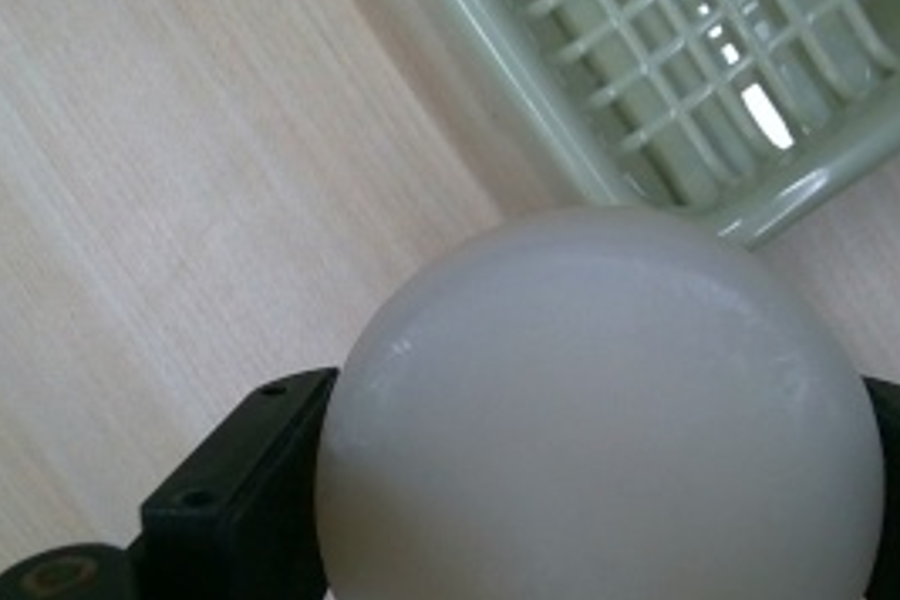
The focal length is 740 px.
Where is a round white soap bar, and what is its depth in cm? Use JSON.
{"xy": [598, 456], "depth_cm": 7.4}
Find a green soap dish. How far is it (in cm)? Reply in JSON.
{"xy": [723, 82], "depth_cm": 14.3}
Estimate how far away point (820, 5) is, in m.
0.136
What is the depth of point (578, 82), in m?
0.142
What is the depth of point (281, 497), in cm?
7.5
